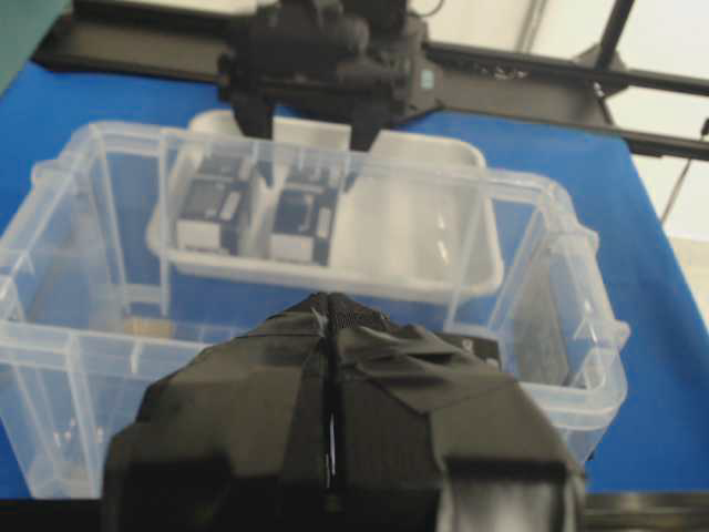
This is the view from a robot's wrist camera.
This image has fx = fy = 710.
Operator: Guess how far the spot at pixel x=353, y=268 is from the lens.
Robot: 56.3cm
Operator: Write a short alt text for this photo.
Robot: A robot's black gripper reaches over a clear plastic bin on a blue-covered table, with a white tray behind it.
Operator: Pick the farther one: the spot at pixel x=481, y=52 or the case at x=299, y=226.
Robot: the spot at pixel x=481, y=52
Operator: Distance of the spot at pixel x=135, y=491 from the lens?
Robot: 6.6cm
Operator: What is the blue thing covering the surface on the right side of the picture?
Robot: A blue cloth or table covering
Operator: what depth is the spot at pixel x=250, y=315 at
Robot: 56.9cm
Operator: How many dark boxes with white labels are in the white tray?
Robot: There are two dark boxes in the white tray.
